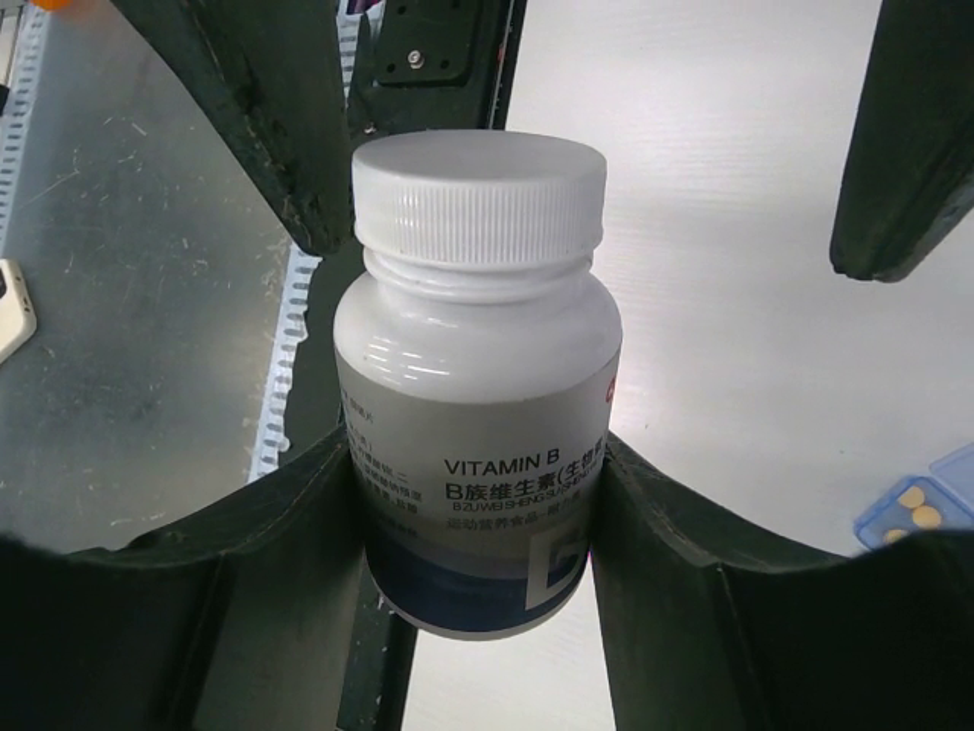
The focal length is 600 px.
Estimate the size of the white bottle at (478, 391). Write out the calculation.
Physical size ~ 9.3 cm
Edge pixels: (478, 131), (478, 637)
Apparent size = 637 - 131 = 506 px
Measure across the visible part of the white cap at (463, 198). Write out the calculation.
Physical size ~ 3.6 cm
Edge pixels: (355, 198), (603, 198)
Apparent size = 603 - 355 = 248 px
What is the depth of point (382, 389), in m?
0.090
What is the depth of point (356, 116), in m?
0.403
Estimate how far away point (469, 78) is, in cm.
37.1
